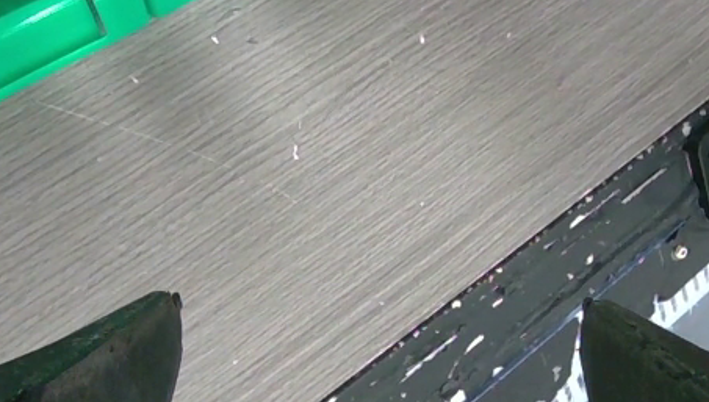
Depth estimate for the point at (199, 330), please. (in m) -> 0.295 m.
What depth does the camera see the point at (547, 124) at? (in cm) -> 35.3 cm.
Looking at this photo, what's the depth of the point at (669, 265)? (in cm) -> 42.1 cm.
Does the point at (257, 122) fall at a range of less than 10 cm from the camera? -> No.
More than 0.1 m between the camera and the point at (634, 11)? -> Yes.
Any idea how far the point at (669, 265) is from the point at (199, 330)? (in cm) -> 29.7 cm.
